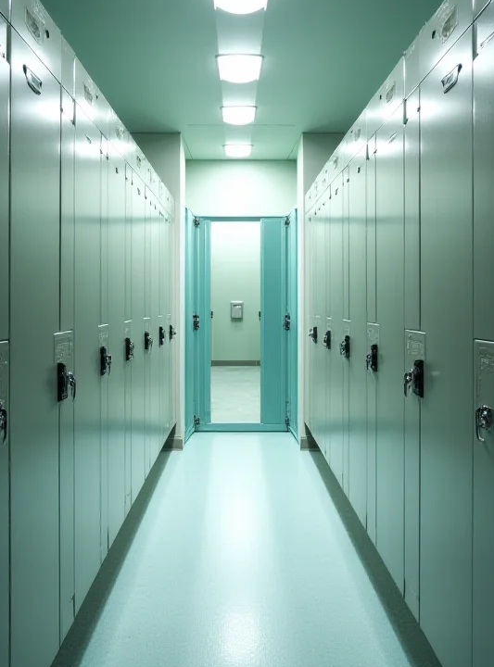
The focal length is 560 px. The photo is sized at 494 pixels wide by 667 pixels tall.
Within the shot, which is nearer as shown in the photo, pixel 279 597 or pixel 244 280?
pixel 279 597

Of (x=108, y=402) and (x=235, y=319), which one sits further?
(x=235, y=319)

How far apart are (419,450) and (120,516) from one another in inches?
67.8

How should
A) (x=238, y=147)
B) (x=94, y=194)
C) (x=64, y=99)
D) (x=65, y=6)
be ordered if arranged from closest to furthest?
(x=64, y=99) < (x=94, y=194) < (x=65, y=6) < (x=238, y=147)

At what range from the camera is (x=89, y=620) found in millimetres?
2581

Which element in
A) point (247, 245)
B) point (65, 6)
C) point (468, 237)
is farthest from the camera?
point (247, 245)

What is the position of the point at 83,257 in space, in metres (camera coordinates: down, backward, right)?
(-0.32, -2.31, -0.68)

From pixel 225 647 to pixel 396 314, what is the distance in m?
1.60

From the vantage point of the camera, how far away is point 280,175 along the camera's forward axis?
6648 millimetres

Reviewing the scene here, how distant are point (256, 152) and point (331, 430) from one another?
362 cm

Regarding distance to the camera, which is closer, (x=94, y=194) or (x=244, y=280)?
(x=94, y=194)

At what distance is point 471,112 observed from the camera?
1.63 meters

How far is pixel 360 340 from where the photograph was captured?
10.2 ft

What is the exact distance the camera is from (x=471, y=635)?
1665 millimetres

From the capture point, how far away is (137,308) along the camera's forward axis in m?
3.60

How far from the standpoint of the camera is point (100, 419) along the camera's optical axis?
8.61 ft

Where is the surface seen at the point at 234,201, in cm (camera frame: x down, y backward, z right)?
(-158, -662, -16)

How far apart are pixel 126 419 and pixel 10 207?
1.86 meters

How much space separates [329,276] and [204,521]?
1968 mm

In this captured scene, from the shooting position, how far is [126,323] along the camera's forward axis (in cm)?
323

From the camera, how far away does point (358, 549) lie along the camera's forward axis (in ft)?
11.1

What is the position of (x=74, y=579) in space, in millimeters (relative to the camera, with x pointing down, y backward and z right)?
(966, -2201, -678)

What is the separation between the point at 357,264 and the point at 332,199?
1.00 m
